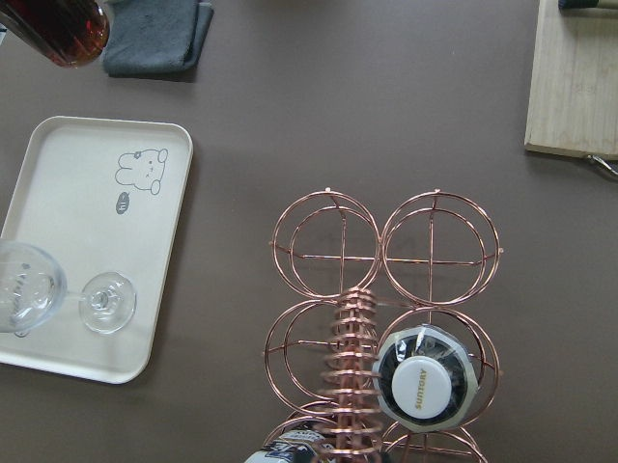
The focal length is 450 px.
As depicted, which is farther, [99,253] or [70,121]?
[70,121]

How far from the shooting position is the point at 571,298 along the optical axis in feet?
1.444

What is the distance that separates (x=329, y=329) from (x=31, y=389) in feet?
1.075

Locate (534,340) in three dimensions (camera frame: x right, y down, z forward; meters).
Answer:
(0.218, 0.104, 0.435)

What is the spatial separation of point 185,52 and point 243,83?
8.2cm

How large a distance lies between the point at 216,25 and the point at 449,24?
28.5 cm

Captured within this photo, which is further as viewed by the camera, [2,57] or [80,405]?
[2,57]

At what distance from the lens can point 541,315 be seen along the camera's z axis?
1.443 ft

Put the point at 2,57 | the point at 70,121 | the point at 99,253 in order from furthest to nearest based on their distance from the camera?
1. the point at 2,57
2. the point at 70,121
3. the point at 99,253

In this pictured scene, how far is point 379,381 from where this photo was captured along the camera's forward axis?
0.308 meters

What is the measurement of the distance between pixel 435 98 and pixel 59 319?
48.3 centimetres

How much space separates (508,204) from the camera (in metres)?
0.469

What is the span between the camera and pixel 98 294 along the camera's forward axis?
0.496 meters

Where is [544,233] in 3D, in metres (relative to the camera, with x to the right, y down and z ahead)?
(0.239, 0.000, 0.458)

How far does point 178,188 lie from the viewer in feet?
1.692

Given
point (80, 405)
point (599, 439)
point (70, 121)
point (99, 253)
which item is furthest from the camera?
point (70, 121)

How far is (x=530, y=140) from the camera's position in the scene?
0.468 m

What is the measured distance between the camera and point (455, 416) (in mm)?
291

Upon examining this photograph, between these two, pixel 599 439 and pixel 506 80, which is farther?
pixel 506 80

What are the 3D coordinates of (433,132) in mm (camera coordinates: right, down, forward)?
(137, -113, 497)

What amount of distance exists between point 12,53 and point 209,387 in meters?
0.510

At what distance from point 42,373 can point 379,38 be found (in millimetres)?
537

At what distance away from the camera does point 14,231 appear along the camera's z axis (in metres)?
0.526
